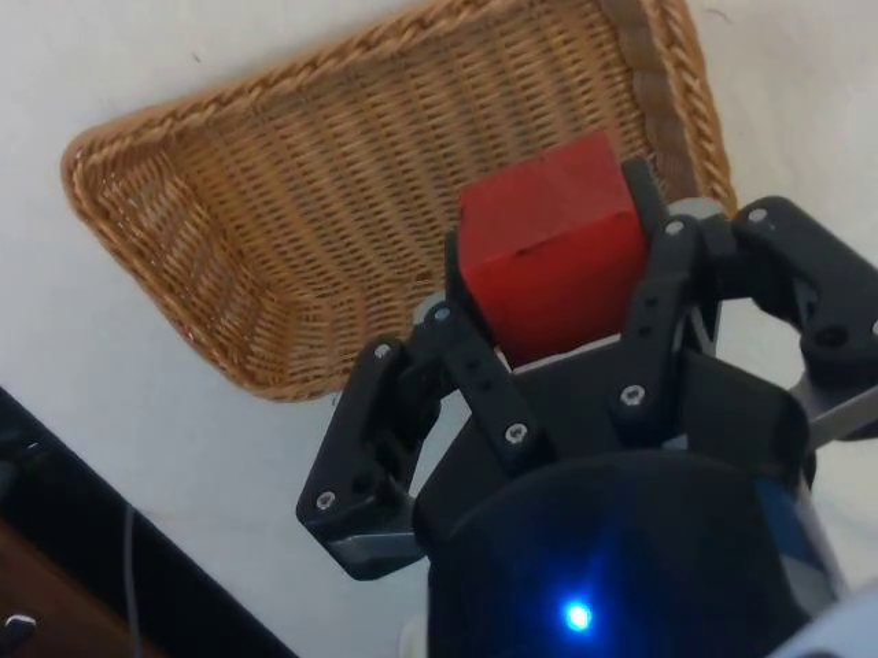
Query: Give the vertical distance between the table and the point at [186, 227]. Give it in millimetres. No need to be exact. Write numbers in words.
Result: Thirty-one millimetres.
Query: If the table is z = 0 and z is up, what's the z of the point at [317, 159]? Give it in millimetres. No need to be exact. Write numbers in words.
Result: Sixteen millimetres.
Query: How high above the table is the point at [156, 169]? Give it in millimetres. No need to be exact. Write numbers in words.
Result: Twenty-seven millimetres.
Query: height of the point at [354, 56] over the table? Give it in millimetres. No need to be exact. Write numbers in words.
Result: Sixty-five millimetres.
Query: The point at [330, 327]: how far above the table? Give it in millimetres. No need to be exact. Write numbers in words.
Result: Twenty-three millimetres.
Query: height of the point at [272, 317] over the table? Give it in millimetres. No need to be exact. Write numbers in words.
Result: Twenty-four millimetres.
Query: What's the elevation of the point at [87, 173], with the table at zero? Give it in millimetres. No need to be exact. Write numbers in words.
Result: Sixty-seven millimetres.
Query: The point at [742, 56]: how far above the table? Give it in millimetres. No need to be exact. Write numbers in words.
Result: Zero millimetres.
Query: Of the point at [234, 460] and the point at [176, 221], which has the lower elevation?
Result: The point at [234, 460].
